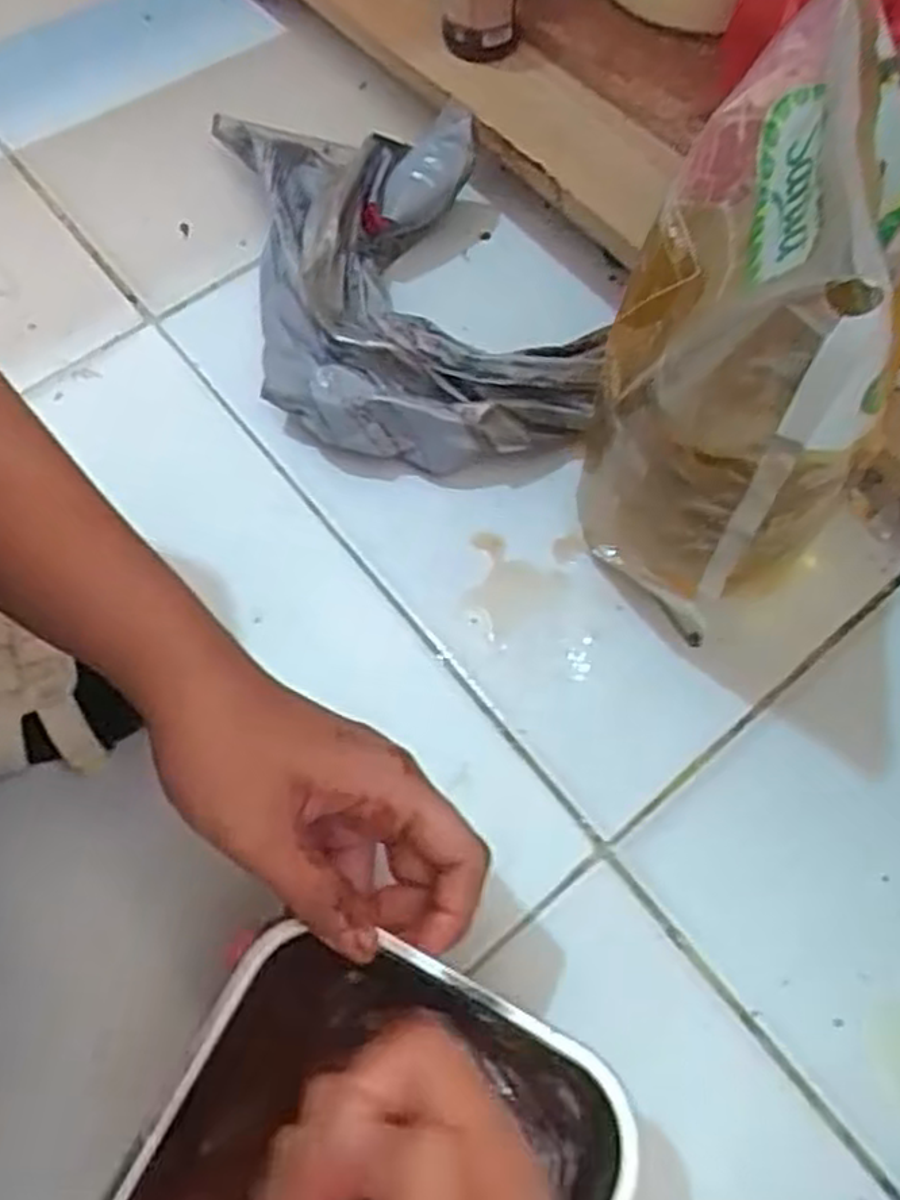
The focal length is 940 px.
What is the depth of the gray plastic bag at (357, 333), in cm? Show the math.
Opposite edges: (260, 330), (608, 330)
True size: about 20.4 cm
Size in the image = 608 - 260 = 348 px
Depth = focal length * true size / size in the image = 940 * 20.4 / 348 = 55.1 cm
